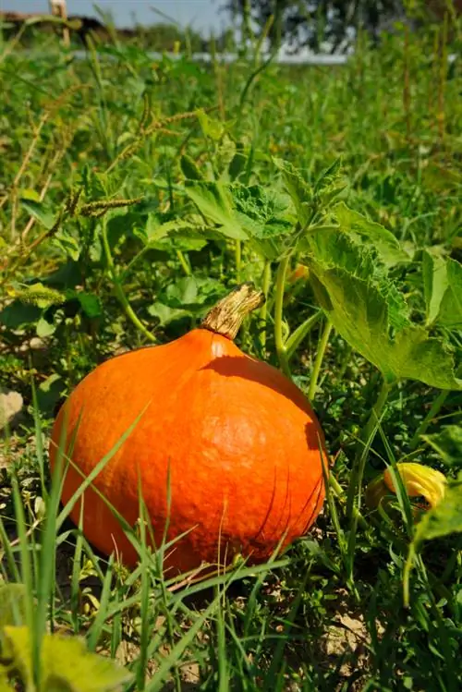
> What's the pumpkin stem at (x=233, y=310)'s width?
I'd say 2.4 centimeters.
> What's the orange pumpkin at (x=194, y=447)'s width?
I'd say 19.2 centimeters.
> What's the plant stem at (x=365, y=446)'s width?
I'd say 0.7 centimeters.
